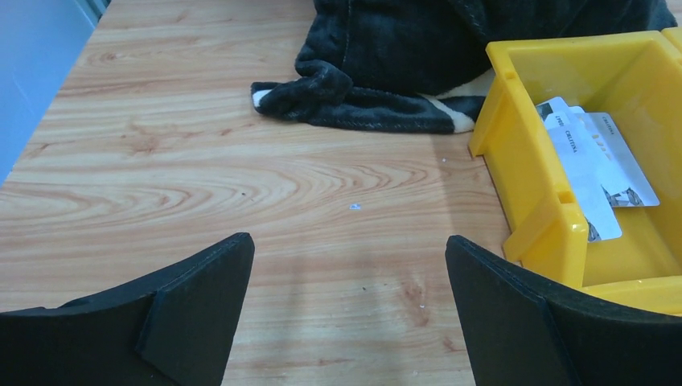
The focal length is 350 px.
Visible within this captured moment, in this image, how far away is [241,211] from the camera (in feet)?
0.844

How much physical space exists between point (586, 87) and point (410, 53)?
0.431 feet

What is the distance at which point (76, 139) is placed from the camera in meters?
0.302

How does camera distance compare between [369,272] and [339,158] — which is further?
[339,158]

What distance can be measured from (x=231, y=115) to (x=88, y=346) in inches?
10.82

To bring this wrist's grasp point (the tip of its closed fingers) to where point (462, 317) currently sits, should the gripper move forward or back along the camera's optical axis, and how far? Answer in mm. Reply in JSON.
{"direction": "back", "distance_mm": 22}

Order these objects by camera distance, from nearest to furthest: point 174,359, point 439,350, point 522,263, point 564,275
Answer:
point 174,359 < point 564,275 < point 439,350 < point 522,263

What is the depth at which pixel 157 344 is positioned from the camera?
82 mm

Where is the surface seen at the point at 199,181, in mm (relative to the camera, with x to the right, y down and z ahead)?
(-117, -12, 274)

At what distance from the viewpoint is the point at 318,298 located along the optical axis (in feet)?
0.727

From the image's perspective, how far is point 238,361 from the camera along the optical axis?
20.3 centimetres

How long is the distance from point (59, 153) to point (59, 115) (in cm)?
5.0

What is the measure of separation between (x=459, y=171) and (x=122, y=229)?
0.257m

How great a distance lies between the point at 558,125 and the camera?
0.247 meters

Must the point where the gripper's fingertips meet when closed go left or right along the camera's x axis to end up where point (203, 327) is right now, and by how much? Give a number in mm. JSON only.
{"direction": "left", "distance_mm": 45}

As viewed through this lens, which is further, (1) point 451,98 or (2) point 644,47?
(1) point 451,98

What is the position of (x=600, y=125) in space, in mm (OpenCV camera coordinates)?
(192, -54, 261)

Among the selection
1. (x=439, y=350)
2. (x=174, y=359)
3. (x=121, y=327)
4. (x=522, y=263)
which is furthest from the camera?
(x=522, y=263)

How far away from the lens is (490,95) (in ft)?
0.789

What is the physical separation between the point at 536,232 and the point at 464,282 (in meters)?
0.088

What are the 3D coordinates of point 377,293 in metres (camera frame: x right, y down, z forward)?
(0.019, 0.062, 0.222)

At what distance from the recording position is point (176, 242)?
0.246 metres

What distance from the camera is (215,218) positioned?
25.5cm

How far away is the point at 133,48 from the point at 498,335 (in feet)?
1.415

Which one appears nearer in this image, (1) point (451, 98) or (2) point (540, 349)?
(2) point (540, 349)

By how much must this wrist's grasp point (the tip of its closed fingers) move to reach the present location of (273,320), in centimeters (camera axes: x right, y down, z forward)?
(-4.5, 5.8, 6.6)

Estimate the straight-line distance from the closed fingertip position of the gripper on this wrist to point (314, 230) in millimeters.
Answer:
101
